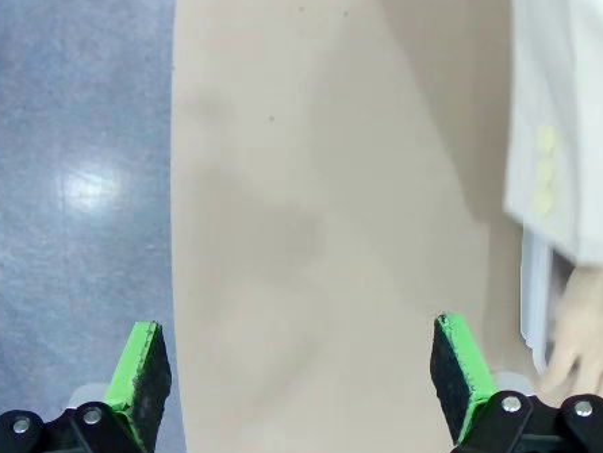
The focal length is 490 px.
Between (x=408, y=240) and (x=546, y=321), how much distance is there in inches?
5.44

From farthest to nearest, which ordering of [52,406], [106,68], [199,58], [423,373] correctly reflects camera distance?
1. [52,406]
2. [106,68]
3. [423,373]
4. [199,58]

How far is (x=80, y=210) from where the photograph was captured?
123.8cm

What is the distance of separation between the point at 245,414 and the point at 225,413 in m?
0.017

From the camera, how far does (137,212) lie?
123.0 centimetres

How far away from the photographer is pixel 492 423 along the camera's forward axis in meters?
0.090

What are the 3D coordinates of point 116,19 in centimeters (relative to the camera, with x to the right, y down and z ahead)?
(-49.1, -53.7, 115.1)

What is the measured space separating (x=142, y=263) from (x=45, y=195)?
1.121ft

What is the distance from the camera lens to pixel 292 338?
37.9 cm

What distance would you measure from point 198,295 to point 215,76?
16.8 centimetres

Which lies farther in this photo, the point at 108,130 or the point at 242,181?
the point at 108,130

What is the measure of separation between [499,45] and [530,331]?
22.8cm

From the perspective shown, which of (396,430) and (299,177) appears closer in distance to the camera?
(299,177)

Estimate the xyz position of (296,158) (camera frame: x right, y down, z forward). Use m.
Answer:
(-0.004, -0.049, 0.357)

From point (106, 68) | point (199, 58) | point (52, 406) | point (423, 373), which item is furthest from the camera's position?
point (52, 406)

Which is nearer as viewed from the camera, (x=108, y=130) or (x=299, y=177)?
(x=299, y=177)

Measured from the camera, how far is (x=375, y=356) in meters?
0.380

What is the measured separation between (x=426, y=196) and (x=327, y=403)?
186 mm

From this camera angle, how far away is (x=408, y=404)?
15.19 inches

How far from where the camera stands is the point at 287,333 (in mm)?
379

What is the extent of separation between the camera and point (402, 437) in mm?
391

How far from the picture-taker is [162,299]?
1266mm

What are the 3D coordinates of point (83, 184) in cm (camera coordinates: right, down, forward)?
(-58.6, -10.7, 122.6)
